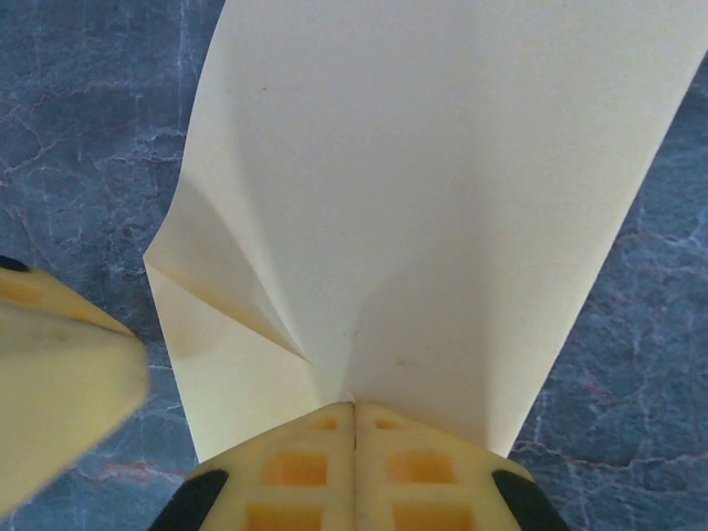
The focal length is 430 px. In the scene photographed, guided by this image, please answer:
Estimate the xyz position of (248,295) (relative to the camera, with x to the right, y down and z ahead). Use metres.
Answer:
(-0.027, 0.008, 0.104)

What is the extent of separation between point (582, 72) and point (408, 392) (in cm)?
6.9

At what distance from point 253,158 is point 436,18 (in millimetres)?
50

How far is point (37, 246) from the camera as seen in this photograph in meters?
0.13

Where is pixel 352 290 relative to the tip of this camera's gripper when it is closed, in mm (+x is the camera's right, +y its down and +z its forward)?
(-2, -29, 1)

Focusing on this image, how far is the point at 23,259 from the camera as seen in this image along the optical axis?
0.14 metres

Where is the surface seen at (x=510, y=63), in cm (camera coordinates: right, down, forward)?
(2.9, -3.8, 8.1)

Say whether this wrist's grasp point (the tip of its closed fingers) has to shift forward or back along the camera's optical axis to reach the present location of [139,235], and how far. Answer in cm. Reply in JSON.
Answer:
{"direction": "forward", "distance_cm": 2.4}

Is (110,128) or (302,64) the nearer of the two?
(302,64)

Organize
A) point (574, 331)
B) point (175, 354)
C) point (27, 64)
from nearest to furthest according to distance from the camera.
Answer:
point (574, 331) → point (175, 354) → point (27, 64)

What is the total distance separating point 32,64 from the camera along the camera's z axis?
0.13 metres

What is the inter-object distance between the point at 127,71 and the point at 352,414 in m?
0.11

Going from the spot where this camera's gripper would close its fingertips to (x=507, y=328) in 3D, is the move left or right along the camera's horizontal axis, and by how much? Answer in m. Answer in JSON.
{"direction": "right", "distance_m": 0.028}

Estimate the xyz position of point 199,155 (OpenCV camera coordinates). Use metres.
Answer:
(-0.040, -0.027, 0.109)

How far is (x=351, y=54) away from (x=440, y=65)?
0.02 m

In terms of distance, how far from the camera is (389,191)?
0.297 feet

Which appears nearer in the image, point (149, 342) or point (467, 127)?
point (467, 127)

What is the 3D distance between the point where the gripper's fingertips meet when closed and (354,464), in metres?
0.03

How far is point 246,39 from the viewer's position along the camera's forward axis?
103 millimetres

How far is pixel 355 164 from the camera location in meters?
0.09

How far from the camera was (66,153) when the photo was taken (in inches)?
5.05

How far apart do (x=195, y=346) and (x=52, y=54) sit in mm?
101

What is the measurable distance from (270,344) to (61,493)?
9.2 centimetres

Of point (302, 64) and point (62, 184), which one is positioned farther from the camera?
point (62, 184)

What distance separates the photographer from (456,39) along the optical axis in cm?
8.5

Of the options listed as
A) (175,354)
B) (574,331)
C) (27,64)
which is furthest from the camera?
(27,64)

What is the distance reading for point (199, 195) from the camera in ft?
0.36
